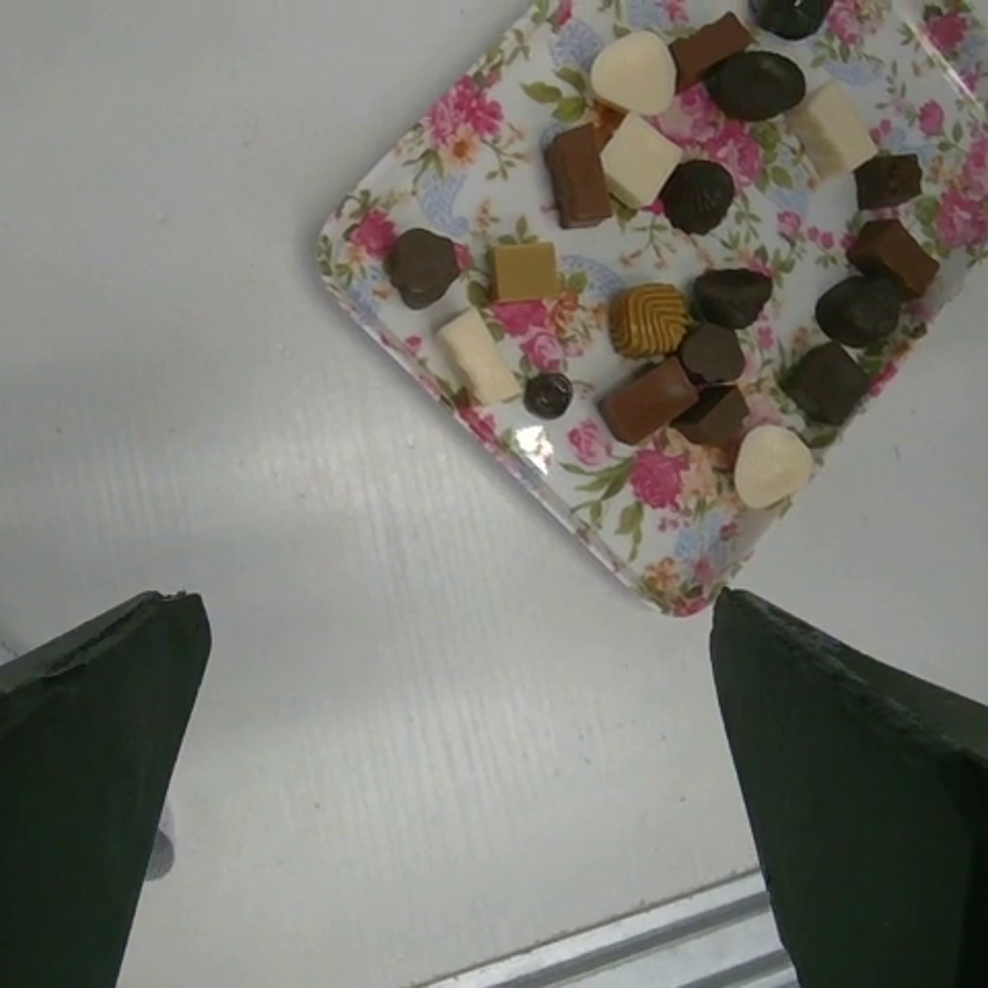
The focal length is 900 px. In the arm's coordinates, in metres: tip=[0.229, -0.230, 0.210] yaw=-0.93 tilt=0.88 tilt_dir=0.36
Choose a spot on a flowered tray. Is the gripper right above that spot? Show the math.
Flowered tray: pixel (643, 499)
Going straight down, the gripper lands at: (293, 533)
Offset right in the image ≈ 0.141 m
Offset up in the image ≈ 0.011 m
Image right, in the arm's axes = (cos(yaw), sin(yaw)) = (cos(-0.93), sin(-0.93)) = (0.598, -0.802)
Image up, in the arm's axes = (-sin(yaw), cos(yaw)) = (0.802, 0.598)
Move = offset right × image right + offset up × image up = 0.141 × (0.598, -0.802) + 0.011 × (0.802, 0.598) = (0.093, -0.107) m
New position = tip + move = (0.229, -0.230) + (0.093, -0.107) = (0.322, -0.337) m
Length of the move = √(0.093² + (-0.107)²) = 0.142 m
Lined up (within 0.02 m)? 0.142 ≥ 0.02, so no
